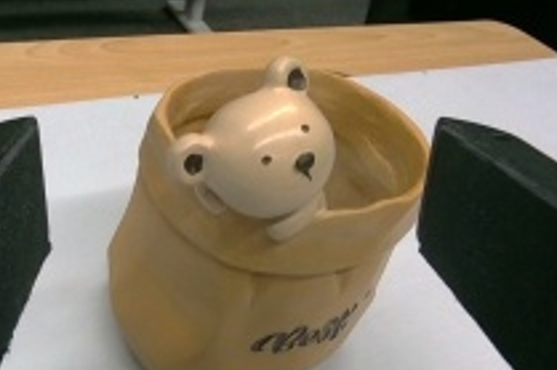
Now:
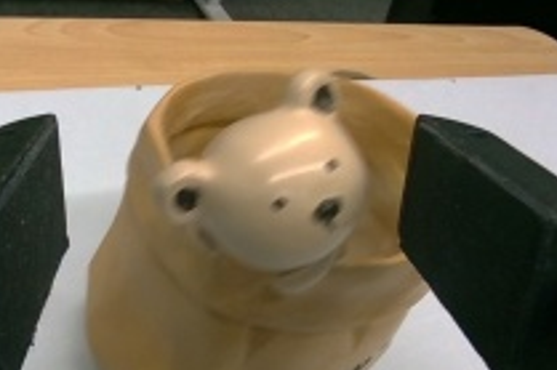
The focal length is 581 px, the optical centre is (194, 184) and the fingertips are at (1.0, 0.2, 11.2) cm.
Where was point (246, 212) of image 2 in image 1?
[241, 168]
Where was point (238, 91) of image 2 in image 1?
[228, 87]
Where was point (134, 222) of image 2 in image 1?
[148, 197]
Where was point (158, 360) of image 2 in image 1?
[176, 315]
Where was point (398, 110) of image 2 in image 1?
[366, 93]
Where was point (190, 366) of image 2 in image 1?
[204, 315]
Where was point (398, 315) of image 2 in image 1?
[378, 261]
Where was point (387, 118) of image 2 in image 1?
[356, 100]
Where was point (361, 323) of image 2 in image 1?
[344, 266]
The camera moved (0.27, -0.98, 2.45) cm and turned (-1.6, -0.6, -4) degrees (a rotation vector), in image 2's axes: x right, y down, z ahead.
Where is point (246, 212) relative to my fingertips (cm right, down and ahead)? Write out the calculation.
In image 1: (241, 168)
Lens distortion: small
Without the rotation = (241, 168) rotated by (1.6, 0.6, 4) degrees = (249, 155)
Parallax in y = 155 - 212 = -57 px
Pixels from centre = 155 - 184 = -29 px
Depth = (focal length * move down - pixels from centre * move ahead) / parallax = (581 * (-0.98) - (-29) * 2.45) / (-57) = (-569.38 - (-71.05)) / (-57) = -498.33 / (-57) = 8.7 cm
Right of the camera = (x - centre x) * depth / focal length = (246 - 194) * 8.7 / 581 = 0.8 cm
Down from the camera = (y - centre y) * depth / focal length = (212 - 184) * 8.7 / 581 = 0.4 cm
From the fingertips = (right, down, depth) - fingertips = (0.8, 0.4, 8.7) - (1.0, 0.2, 11.2) = (-0.2, 0.2, -2.5) cm
Between the fingers? yes
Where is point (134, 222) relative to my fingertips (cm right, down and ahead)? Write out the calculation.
In image 1: (148, 197)
Lens distortion: small
Without the rotation = (148, 197) rotated by (1.6, 0.6, 4) degrees = (154, 178)
Parallax in y = 178 - 222 = -44 px
Pixels from centre = 178 - 184 = -6 px
Depth = (focal length * move down - pixels from centre * move ahead) / parallax = (581 * (-0.98) - (-6) * 2.45) / (-44) = (-569.38 - (-14.7)) / (-44) = -554.68 / (-44) = 12.6 cm
Right of the camera = (x - centre x) * depth / focal length = (134 - 194) * 12.6 / 581 = -1.3 cm
Down from the camera = (y - centre y) * depth / focal length = (222 - 184) * 12.6 / 581 = 0.8 cm
From the fingertips = (right, down, depth) - fingertips = (-1.3, 0.8, 12.6) - (1.0, 0.2, 11.2) = (-2.3, 0.6, 1.4) cm
Between the fingers? maybe
